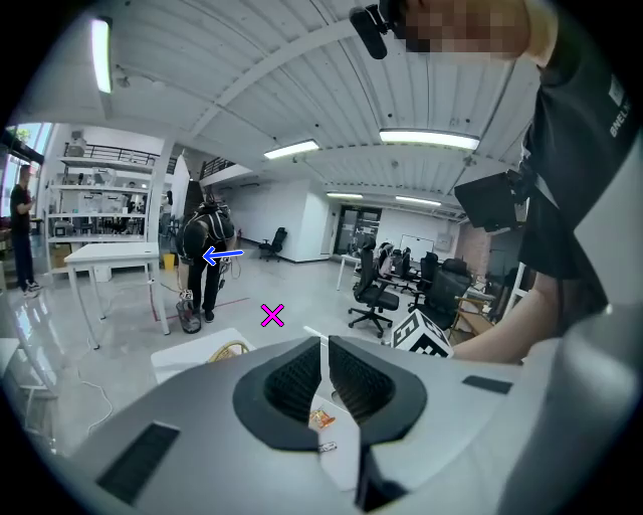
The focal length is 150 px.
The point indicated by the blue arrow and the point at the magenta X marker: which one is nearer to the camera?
The point indicated by the blue arrow is closest.

